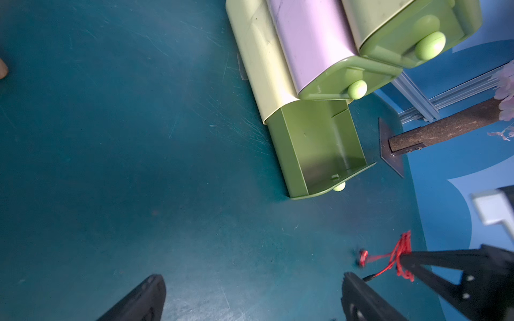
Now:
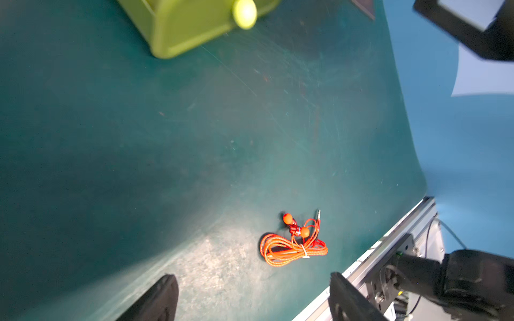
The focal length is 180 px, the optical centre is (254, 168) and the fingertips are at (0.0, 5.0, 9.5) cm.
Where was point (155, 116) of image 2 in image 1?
[279, 230]
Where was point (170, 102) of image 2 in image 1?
[288, 223]
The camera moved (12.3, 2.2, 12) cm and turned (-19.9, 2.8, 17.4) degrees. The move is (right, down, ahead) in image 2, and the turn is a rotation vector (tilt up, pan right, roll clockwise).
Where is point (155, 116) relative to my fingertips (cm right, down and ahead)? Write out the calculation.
In image 1: (279, 230)
Lens distortion: small
Without the rotation = (279, 230) rotated by (19.9, -2.8, -17.4) degrees = (276, 158)
Shift in x = 276 - 155 = 121 px
Pixels from centre = 276 - 254 = 22 px
Depth = (focal length * move right - pixels from centre * move ahead) / shift = (180 * 12.3 - 22 * 12) / 121 = (2214 - 264) / 121 = 1950 / 121 = 16.1 cm
Right of the camera ≈ -8.9 cm
Down from the camera ≈ -4.4 cm
Offset = (right, down, depth) - fingertips = (-8.9, -4.4, 16.1) - (0.0, 5.0, 9.5) = (-8.9, -9.4, 6.6) cm
Between the fingers? no
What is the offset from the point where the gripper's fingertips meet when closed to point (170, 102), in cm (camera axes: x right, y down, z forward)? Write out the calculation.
In image 1: (288, 223)
Lens distortion: small
Without the rotation = (288, 223) rotated by (19.9, -2.8, -17.4) degrees = (283, 149)
Shift in x = 283 - 170 = 113 px
Pixels from centre = 283 - 254 = 29 px
Depth = (focal length * move right - pixels from centre * move ahead) / shift = (180 * 12.3 - 29 * 12) / 113 = (2214 - 348) / 113 = 1866 / 113 = 16.5 cm
Right of the camera ≈ -7.8 cm
Down from the camera ≈ -5.7 cm
Offset = (right, down, depth) - fingertips = (-7.8, -5.7, 16.5) - (0.0, 5.0, 9.5) = (-7.8, -10.7, 7.0) cm
Between the fingers? no
